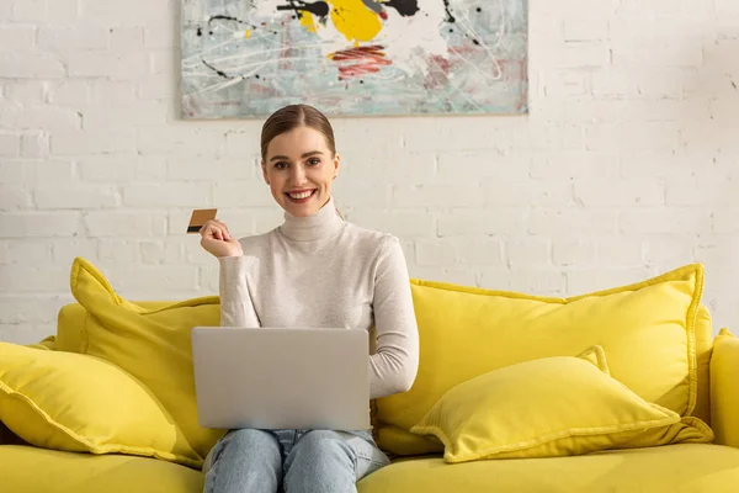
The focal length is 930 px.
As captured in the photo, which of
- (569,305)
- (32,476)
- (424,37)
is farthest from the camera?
(424,37)

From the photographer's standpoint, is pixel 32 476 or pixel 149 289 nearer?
pixel 32 476

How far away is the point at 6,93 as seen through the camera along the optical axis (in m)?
3.02

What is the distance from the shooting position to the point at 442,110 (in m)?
2.99

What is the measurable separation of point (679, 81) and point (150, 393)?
6.34 ft

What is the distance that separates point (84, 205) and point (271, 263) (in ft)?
3.39

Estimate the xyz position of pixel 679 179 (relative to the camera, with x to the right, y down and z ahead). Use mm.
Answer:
(994, -215, 2994)

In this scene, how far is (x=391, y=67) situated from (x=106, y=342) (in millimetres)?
1292

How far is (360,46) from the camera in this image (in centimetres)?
298

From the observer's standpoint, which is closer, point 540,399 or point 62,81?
point 540,399

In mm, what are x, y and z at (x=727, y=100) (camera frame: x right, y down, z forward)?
(1148, -468, 2992)

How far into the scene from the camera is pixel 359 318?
2156mm

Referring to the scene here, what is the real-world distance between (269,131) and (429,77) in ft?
2.92

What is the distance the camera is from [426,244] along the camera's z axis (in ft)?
9.86

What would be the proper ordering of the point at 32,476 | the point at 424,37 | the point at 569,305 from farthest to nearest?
1. the point at 424,37
2. the point at 569,305
3. the point at 32,476

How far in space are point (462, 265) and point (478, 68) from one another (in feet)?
2.07

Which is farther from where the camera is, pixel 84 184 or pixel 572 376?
pixel 84 184

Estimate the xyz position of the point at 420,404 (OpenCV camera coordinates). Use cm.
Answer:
(12, 38, 222)

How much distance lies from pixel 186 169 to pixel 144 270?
35cm

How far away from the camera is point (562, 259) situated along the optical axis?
3.00 meters

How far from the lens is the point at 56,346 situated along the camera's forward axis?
243 centimetres

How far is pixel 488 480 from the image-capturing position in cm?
174

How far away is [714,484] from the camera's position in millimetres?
1691
